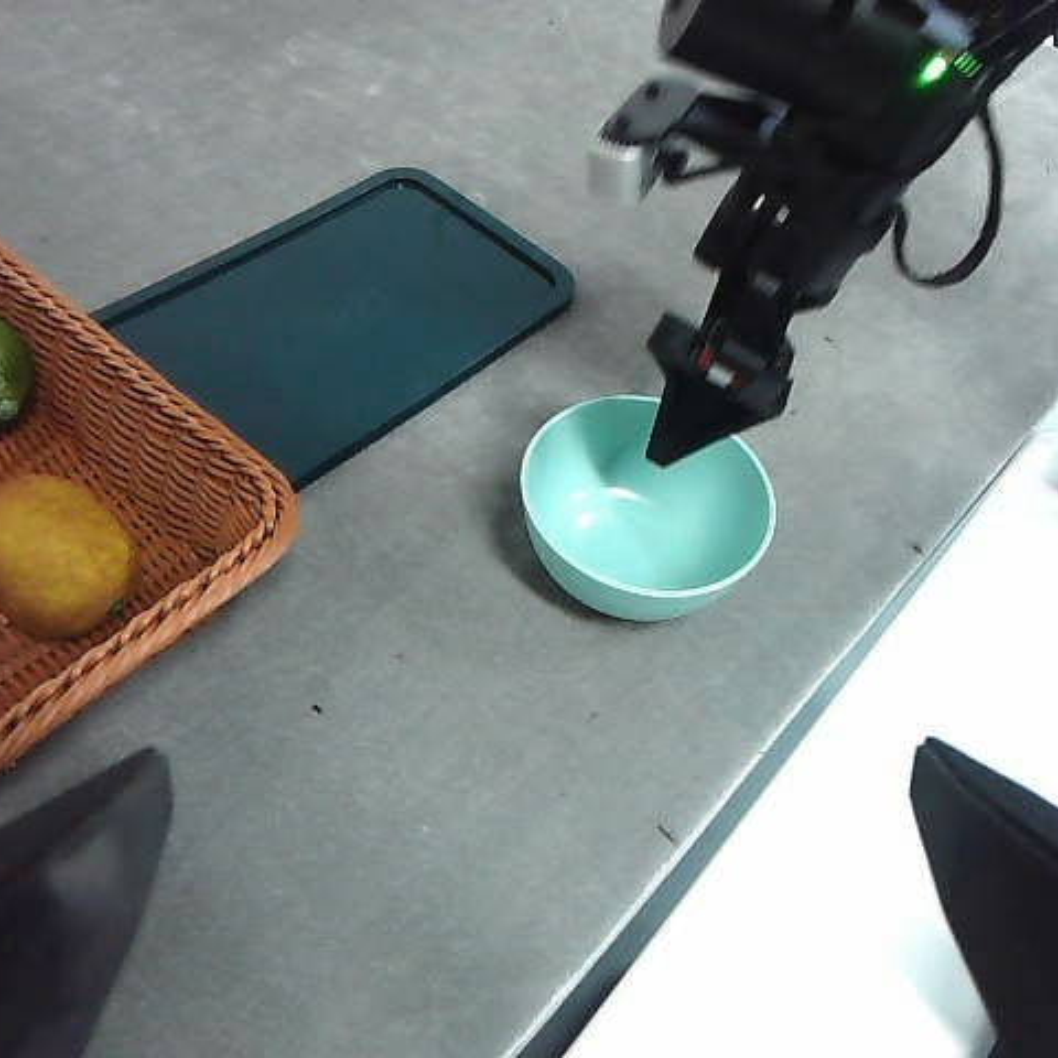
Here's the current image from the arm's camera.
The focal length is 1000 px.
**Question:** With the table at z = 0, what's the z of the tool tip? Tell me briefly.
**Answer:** To bring its tips level with the table, the hand must descend 0.29 metres.

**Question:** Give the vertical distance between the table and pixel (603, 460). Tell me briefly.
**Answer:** Pixel (603, 460) is 0.03 metres above the table.

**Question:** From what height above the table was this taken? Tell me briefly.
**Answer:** The camera is 0.40 metres above the table.

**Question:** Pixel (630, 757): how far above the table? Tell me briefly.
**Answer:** Measured up from the table, pixel (630, 757) is at 0.00 metres.

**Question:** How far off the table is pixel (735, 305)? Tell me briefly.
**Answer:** Pixel (735, 305) is 0.14 metres above the table.

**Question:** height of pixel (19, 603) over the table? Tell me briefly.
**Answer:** Measured up from the table, pixel (19, 603) is at 0.04 metres.

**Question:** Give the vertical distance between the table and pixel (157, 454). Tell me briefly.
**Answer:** Relative to the table, the height of pixel (157, 454) is 0.04 metres.

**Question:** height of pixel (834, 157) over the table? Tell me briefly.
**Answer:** Pixel (834, 157) is 0.21 metres above the table.

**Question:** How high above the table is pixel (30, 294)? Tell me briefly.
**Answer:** Relative to the table, the height of pixel (30, 294) is 0.06 metres.

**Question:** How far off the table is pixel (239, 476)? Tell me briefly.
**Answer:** Relative to the table, the height of pixel (239, 476) is 0.06 metres.

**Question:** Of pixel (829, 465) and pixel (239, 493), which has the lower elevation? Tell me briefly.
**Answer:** Of pixel (829, 465) and pixel (239, 493), pixel (829, 465) is lower.

